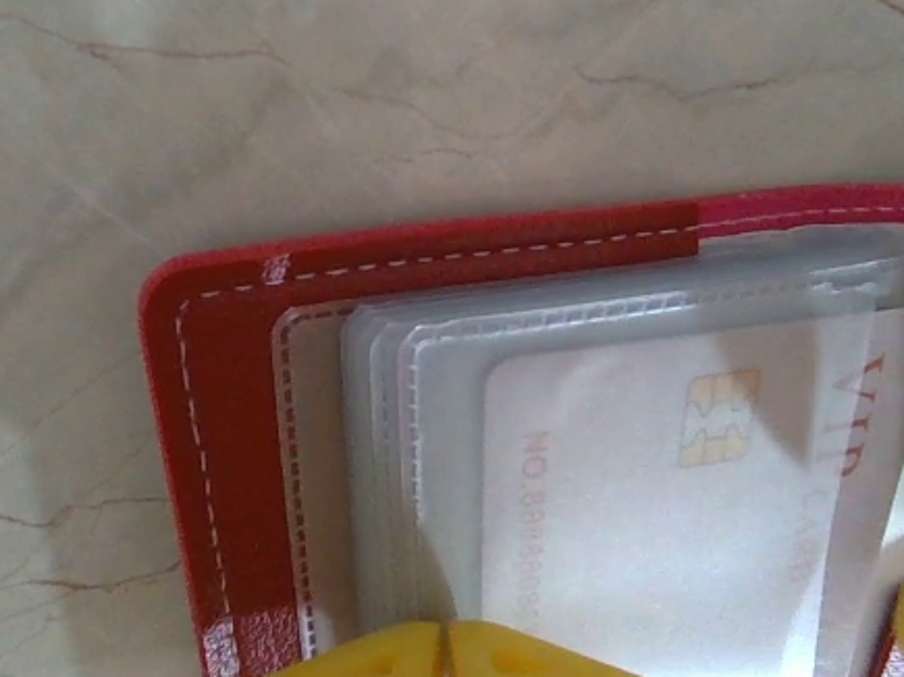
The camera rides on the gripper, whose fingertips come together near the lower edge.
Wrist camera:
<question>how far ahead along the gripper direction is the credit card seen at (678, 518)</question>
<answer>Around 0.8 cm</answer>
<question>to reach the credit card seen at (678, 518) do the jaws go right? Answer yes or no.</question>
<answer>Yes</answer>
